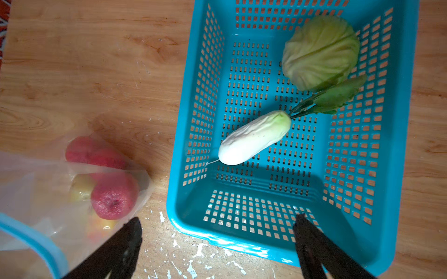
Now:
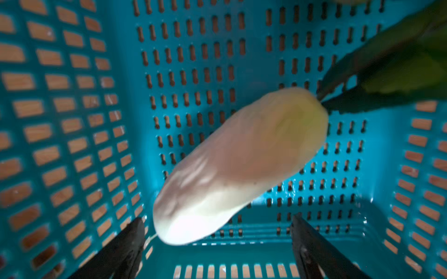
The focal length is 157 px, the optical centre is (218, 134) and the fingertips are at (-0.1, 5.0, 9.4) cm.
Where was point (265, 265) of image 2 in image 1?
[260, 199]
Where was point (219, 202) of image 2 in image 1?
[250, 140]
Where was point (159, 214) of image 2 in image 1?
[224, 144]
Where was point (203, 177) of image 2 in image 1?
[245, 132]
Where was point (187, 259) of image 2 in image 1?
[220, 188]
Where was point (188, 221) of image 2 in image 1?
[237, 146]
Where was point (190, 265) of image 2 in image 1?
[221, 191]
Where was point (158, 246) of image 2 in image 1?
[208, 176]
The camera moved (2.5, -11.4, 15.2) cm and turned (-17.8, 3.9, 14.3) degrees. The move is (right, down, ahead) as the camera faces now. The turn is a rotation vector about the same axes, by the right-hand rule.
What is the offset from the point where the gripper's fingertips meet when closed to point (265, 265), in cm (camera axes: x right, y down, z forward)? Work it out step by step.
Same point in image 1: (260, 199)
Lens distortion: small
Without the rotation = (260, 199) rotated by (17.8, -3.9, -14.3) degrees = (254, 137)
Disparity in y = 137 - 265 = -128 px
Pixels from centre = 137 - 134 = 3 px
Depth = (focal length × move down - pixels from centre × move ahead) / disparity = (157 × (-11.4) - 3 × 15.2) / (-128) = (-1789.8 - 45.6) / (-128) = -1835.4 / (-128) = 14.3 cm
Right of the camera ≈ 4.3 cm
Down from the camera ≈ 11.2 cm
Offset = (right, down, depth) - fingertips = (4.3, 11.2, 14.3) - (-0.1, 5.0, 9.4) = (4.4, 6.2, 4.9) cm
Between the fingers? no
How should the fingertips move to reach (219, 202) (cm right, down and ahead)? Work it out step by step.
Same point in image 1: (250, 140)
Lens distortion: small
Without the rotation = (250, 140) rotated by (17.8, -3.9, -14.3) degrees = (234, 84)
Disparity in y = 84 - 202 = -118 px
Pixels from centre = 84 - 134 = -50 px
Depth = (focal length × move down - pixels from centre × move ahead) / disparity = (157 × (-11.4) - (-50) × 15.2) / (-118) = (-1789.8 - (-760)) / (-118) = -1029.8 / (-118) = 8.7 cm
Right of the camera ≈ 0.1 cm
Down from the camera ≈ 3.6 cm
Offset = (right, down, depth) - fingertips = (0.1, 3.6, 8.7) - (-0.1, 5.0, 9.4) = (0.2, -1.4, -0.7) cm
Between the fingers? maybe
